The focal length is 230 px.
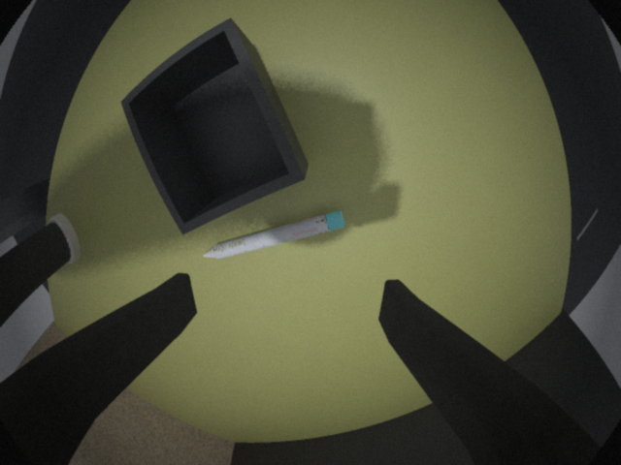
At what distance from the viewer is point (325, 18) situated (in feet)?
0.422

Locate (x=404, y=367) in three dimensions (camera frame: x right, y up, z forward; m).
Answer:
(0.166, -0.239, 0.325)

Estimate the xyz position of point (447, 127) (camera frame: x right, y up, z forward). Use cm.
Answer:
(12.7, 9.7, 16.5)

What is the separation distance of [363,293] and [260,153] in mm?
183

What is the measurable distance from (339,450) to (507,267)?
709mm

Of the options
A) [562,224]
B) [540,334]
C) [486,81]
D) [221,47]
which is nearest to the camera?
[221,47]

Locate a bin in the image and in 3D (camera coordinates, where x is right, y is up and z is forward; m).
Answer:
(213,129), at (-0.084, 0.090, 0.171)

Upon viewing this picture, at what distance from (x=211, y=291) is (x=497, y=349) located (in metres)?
0.571

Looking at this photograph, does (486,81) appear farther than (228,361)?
No

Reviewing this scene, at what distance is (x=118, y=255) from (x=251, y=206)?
22.6 cm

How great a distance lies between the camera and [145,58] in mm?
135

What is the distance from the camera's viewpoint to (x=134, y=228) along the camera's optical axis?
21.8 cm

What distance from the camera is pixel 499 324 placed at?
0.286m

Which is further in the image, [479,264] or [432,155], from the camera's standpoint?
[479,264]

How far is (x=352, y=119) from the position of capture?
169mm

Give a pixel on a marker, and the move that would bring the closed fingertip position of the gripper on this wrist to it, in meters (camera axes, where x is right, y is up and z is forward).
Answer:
[277,235], offset (-0.018, 0.026, 0.111)

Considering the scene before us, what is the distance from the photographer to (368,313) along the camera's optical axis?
10.28 inches

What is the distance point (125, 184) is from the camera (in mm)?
194

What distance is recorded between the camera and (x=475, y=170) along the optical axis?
0.592 feet
